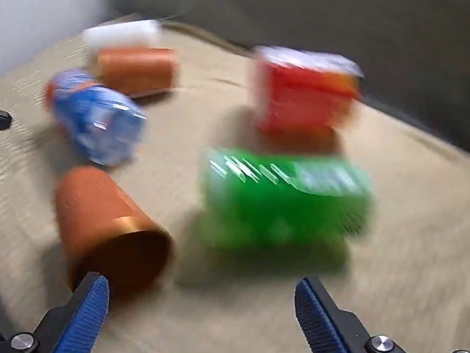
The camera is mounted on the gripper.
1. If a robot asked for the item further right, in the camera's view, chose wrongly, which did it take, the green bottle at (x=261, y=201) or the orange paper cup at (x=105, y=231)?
The orange paper cup.
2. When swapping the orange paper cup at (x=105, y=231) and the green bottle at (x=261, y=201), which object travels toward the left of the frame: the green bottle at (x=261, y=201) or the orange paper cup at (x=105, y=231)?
The green bottle.
